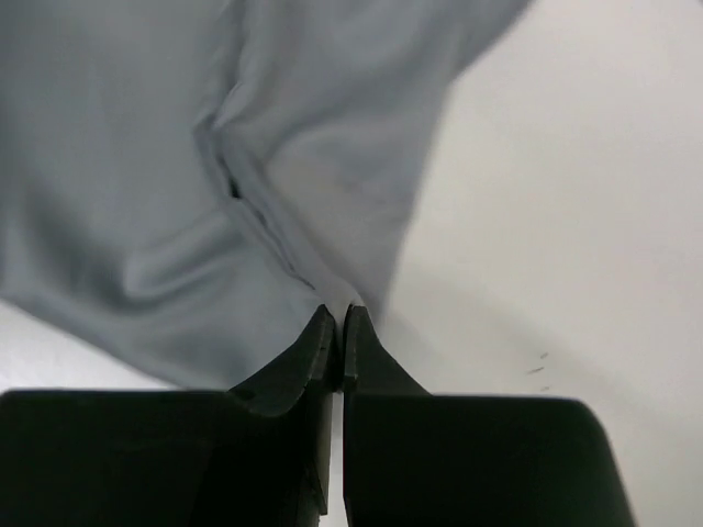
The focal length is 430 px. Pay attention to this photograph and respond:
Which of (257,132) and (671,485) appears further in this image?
(671,485)

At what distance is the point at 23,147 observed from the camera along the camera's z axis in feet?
0.69

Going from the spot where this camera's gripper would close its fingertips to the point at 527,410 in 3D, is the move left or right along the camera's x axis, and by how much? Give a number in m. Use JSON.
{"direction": "right", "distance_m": 0.018}

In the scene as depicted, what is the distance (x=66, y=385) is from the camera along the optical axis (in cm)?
22.0

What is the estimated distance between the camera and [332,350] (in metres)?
0.11

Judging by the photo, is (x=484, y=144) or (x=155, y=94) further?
(x=484, y=144)

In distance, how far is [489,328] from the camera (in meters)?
0.27

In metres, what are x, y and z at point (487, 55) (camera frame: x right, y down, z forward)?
(0.079, -0.128, 0.268)

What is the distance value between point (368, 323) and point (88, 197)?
0.566 ft

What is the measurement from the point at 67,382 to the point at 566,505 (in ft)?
0.84

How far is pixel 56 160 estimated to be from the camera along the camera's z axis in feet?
0.70

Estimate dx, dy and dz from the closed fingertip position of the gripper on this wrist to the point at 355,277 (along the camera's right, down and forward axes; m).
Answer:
(0.002, -0.010, 0.092)

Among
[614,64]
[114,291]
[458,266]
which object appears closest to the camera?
[114,291]

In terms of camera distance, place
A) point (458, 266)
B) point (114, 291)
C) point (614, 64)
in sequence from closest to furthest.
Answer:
point (114, 291) → point (458, 266) → point (614, 64)

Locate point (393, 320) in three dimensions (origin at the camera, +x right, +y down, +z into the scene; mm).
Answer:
(19, 35, 256)

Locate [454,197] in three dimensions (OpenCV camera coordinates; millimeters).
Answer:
(57, -39, 265)

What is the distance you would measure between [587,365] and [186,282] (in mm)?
257

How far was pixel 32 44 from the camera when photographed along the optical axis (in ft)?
0.69

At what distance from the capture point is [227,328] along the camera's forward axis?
0.22 m

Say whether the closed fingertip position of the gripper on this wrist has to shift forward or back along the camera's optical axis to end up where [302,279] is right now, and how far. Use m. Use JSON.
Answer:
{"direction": "forward", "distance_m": 0.073}

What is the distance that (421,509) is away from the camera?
2.9cm

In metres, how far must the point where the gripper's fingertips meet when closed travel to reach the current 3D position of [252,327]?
0.09

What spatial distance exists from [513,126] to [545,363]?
15.5 centimetres

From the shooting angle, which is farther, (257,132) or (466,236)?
(466,236)

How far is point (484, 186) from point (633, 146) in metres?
0.12

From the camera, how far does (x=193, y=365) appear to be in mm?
220

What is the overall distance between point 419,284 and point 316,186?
0.278 ft
